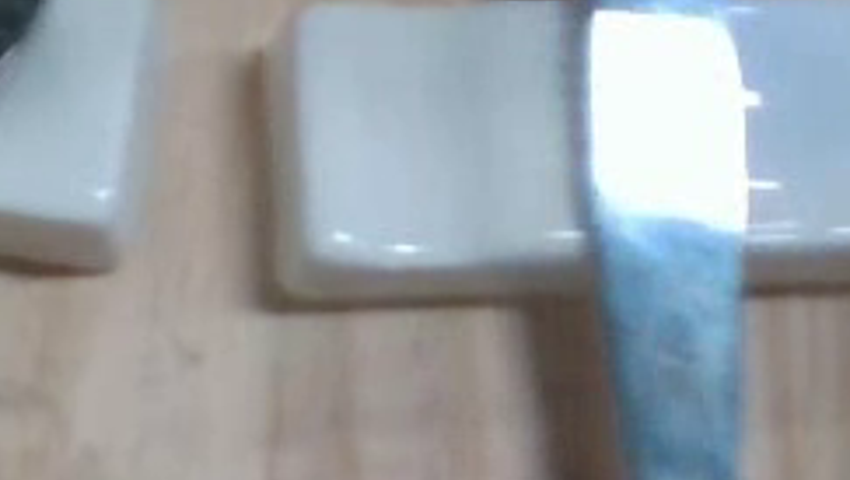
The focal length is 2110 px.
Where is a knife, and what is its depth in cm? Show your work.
Pixel: (659, 78)
Edges: (595, 265), (738, 260)
Apparent size = √((738 - 595)² + (265 - 260)²) = 143 px
Real size ≈ 1.6 cm
Depth = focal length · real size / apparent size = 2110 · 1.6 / 143 = 23.6 cm
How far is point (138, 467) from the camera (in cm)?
23.2
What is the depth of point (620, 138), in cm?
23.2
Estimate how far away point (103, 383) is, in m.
0.234
